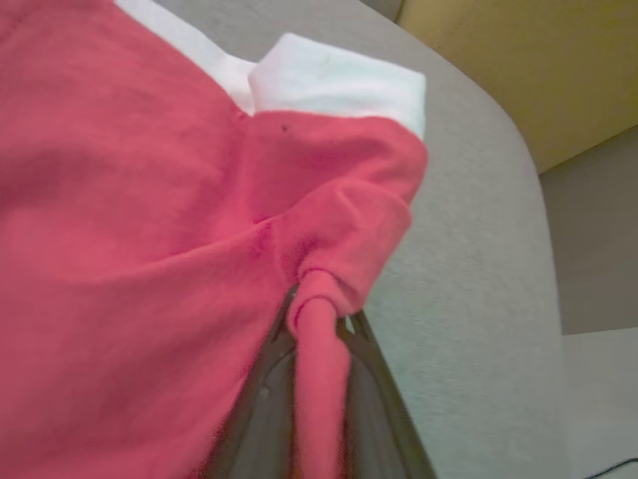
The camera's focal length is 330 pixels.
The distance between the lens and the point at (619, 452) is 49.1cm.
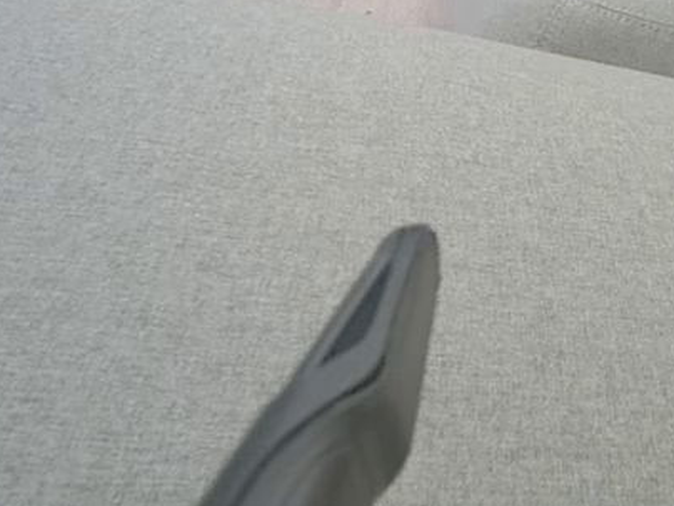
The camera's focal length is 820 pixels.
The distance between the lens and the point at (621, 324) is 24.9cm.
